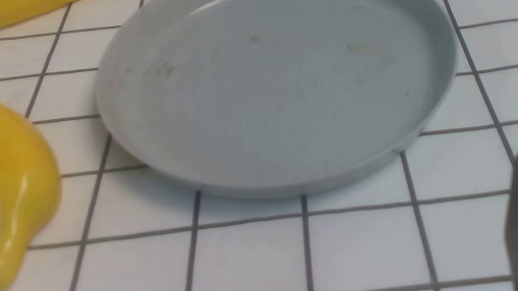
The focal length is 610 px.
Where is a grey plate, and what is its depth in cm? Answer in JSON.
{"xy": [275, 76], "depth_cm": 33.0}
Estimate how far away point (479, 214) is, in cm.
26.0
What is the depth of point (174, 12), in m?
0.367
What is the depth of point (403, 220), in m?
0.260
